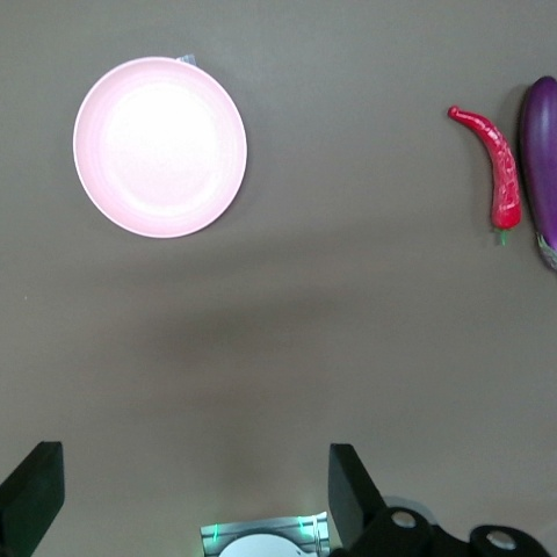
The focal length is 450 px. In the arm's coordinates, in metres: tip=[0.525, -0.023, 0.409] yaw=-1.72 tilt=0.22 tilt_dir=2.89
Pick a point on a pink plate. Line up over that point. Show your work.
Pink plate: pixel (159, 136)
Spot straight below the gripper: (225, 231)
Error right in the picture: about -0.075 m
Error up in the picture: about 0.114 m
Picture right, in the arm's axes = (cos(yaw), sin(yaw)) = (cos(-1.72), sin(-1.72)) = (-0.149, -0.989)
Picture up, in the arm's axes = (-sin(yaw), cos(yaw)) = (0.989, -0.149)
Move = error right * picture right + error up * picture up = -0.075 * (-0.149, -0.989) + 0.114 * (0.989, -0.149) = (0.124, 0.057) m
Goal = tip + move = (0.525, -0.023) + (0.124, 0.057) = (0.649, 0.034) m
Distance to move = sqrt(0.124^2 + 0.057^2) = 0.136 m
Lined up already (within 0.02 m)? 0.136 >= 0.02, so no
